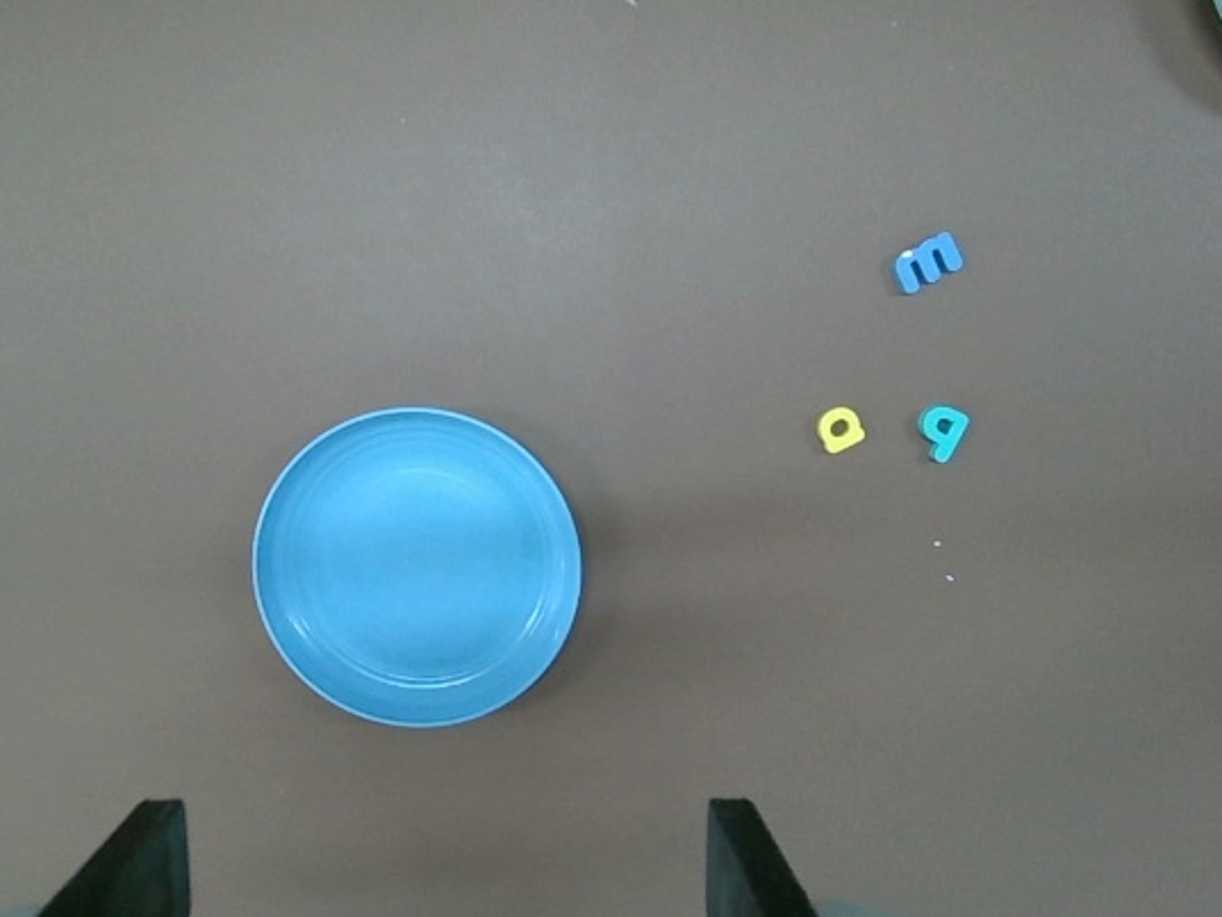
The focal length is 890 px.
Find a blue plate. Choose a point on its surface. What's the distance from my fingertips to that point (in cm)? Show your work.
Where the fingertips would meet: at (450, 818), depth ≈ 16.4 cm
Blue plate: at (415, 560), depth ≈ 54.6 cm
Ahead = object depth - fingertip depth = 54.6 - 16.4 = 38.2 cm
Right of the fingertips ≈ -4.5 cm
Down from the fingertips ≈ -1.6 cm
Straight-line distance = √(ahead² + right² + down²) = √(38.2² + (-4.5)² + (-1.6)²) = 38.5 cm
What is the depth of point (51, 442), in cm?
54.5
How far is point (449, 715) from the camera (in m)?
0.543
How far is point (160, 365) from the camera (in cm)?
53.5
